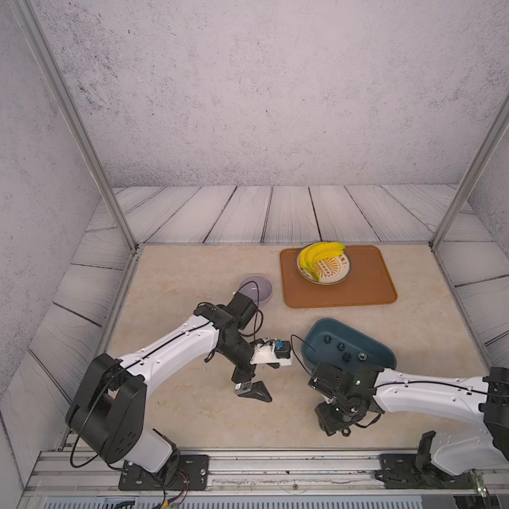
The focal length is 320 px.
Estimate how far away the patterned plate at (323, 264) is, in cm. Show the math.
Physical size ≈ 15.9 cm
Edges: (323, 241), (323, 286)
Size in pixels = 286 − 241 = 45 px
Depth = focal length × physical size / size in pixels = 320 × 15.9 / 45 = 113.1 cm
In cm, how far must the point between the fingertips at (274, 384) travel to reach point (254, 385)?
9.5
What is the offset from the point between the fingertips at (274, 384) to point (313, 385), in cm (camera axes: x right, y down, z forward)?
8.0, -2.7, -8.1
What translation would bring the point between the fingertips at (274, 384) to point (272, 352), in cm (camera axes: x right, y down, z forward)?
-0.7, -9.7, -8.4
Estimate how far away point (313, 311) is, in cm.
104.2
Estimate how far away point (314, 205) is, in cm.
113.7
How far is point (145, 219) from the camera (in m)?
1.184
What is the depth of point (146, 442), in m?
0.552
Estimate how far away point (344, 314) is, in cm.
103.9
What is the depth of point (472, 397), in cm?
46.9
